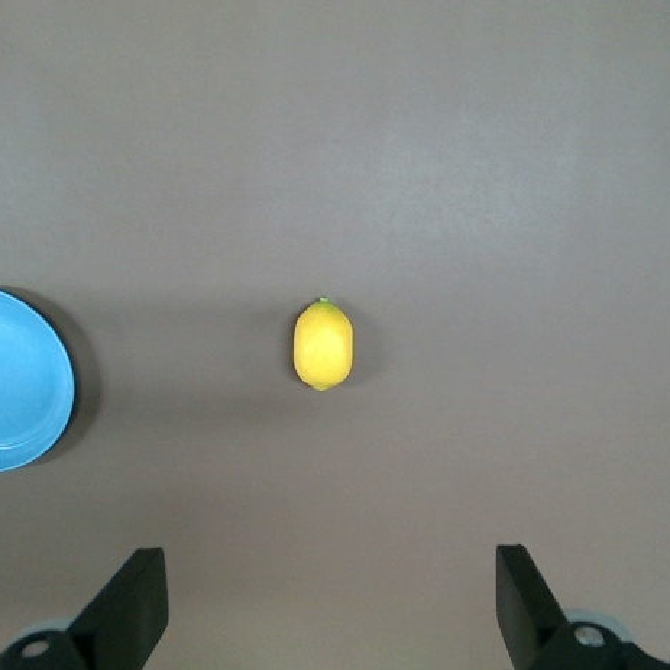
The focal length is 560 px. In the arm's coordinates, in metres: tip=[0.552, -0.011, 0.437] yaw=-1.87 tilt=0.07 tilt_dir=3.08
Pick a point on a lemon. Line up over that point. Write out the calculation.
Lemon: pixel (323, 350)
Where the gripper would land: (347, 340)
Error right in the picture ≈ -0.024 m
Error up in the picture ≈ -0.008 m
Picture right, in the arm's axes = (cos(yaw), sin(yaw)) = (cos(-1.87), sin(-1.87)) = (-0.295, -0.956)
Picture up, in the arm's axes = (-sin(yaw), cos(yaw)) = (0.956, -0.295)
Move = error right × picture right + error up × picture up = -0.024 × (-0.295, -0.956) + (-0.008) × (0.956, -0.295) = (-0.001, 0.025) m
Target = tip + move = (0.552, -0.011) + (-0.001, 0.025) = (0.551, 0.014) m
Distance to move = √((-0.001)² + 0.025²) = 0.025 m
Lined up already (within 0.02 m)? 0.025 ≥ 0.02, so no
